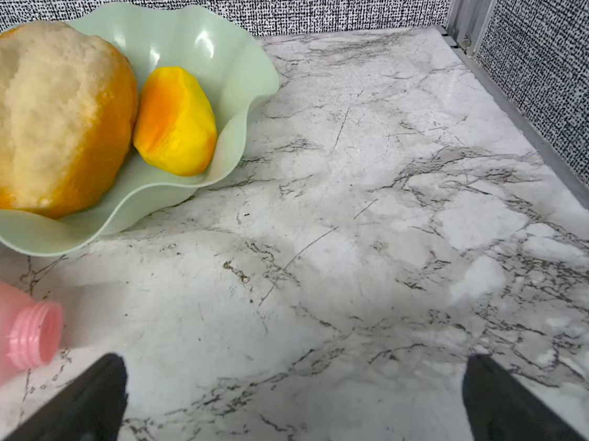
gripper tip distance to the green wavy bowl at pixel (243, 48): 22.1 cm
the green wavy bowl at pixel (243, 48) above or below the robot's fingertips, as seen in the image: above
